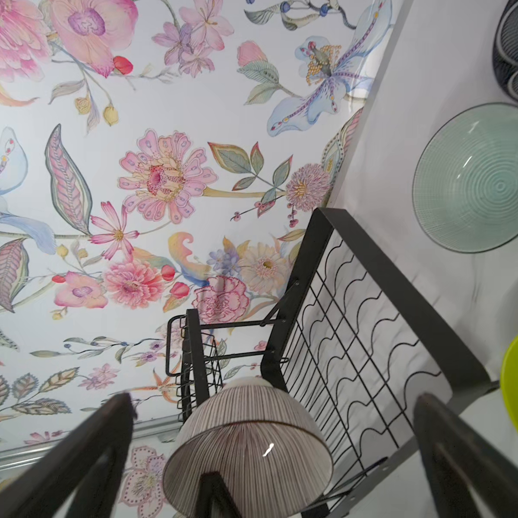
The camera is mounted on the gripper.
If the dish rack at pixel <364, 348> were dragged vertically to the bottom of the photo, would the bottom-right quarter contain it?
yes
Which way should I slide the picture under the crop box to centre the dish rack at pixel <364, 348>, left or right?
left
